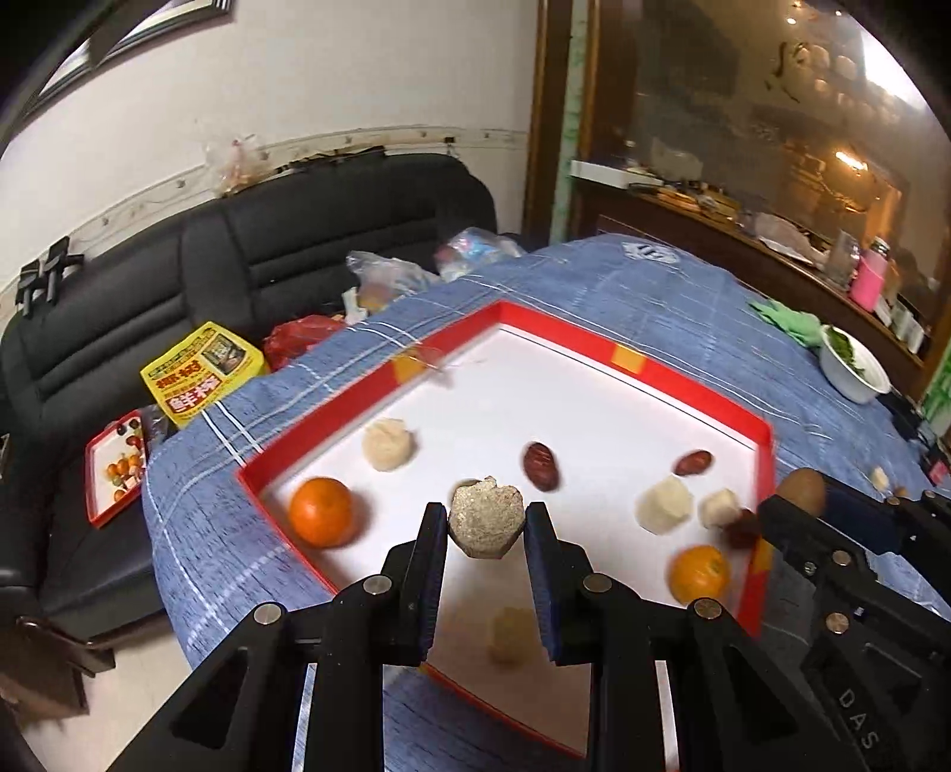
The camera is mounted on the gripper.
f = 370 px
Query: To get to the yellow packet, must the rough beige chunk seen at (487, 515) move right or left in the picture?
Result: Left
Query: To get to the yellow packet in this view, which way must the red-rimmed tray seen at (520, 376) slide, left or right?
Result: Left
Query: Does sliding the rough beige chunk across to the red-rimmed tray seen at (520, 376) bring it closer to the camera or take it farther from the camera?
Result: Farther
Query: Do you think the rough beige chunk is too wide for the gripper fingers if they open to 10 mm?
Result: Yes
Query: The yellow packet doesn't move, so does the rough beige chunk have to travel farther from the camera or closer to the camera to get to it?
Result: Farther
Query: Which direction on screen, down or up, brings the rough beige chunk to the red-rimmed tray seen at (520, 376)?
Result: Up
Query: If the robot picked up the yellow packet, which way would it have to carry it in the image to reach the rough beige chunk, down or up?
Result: Down
